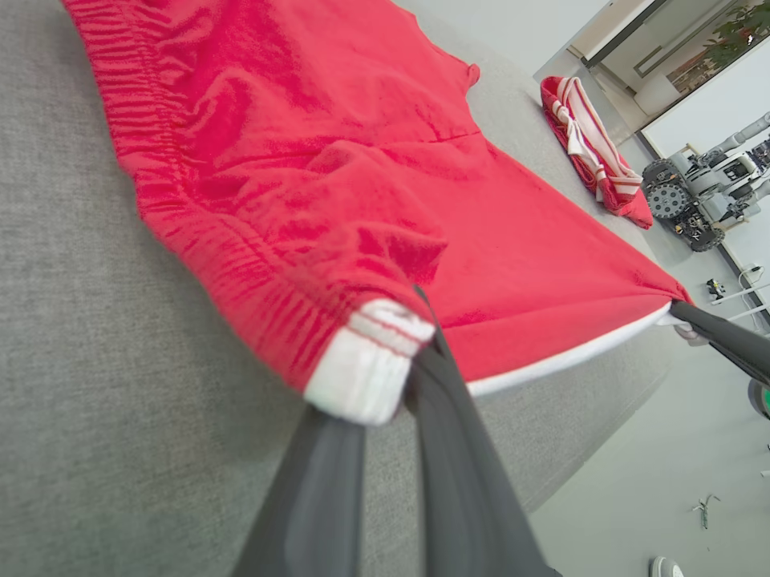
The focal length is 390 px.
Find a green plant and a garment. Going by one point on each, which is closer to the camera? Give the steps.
Green plant: pixel (754, 21), depth ≈ 311.9 cm
Garment: pixel (608, 175), depth ≈ 42.5 cm
Comparison: 42.5 < 311.9
Answer: garment
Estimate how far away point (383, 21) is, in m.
0.276
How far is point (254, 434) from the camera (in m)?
0.122
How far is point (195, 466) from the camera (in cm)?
10.9
